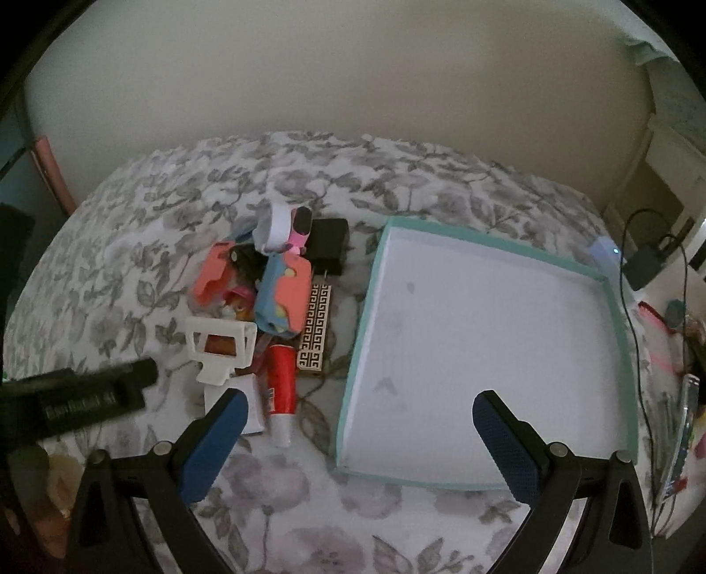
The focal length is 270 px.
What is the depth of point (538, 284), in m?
0.254
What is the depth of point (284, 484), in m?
0.163
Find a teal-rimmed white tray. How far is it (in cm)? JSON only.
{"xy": [369, 309], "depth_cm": 21.0}
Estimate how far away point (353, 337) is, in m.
0.226
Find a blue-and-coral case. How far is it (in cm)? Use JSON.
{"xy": [284, 298], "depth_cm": 20.3}
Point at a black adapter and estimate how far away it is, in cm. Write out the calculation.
Pixel: (328, 245)
Endpoints: (307, 242), (346, 249)
Size in pixels = √((346 − 307)² + (249 − 242)²) = 40 px
True size ≈ 3.8 cm
Depth = focal length × true size ÷ size in pixels = 270 × 3.8 ÷ 40 = 25.6 cm
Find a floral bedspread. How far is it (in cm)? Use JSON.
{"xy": [397, 177], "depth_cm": 34.9}
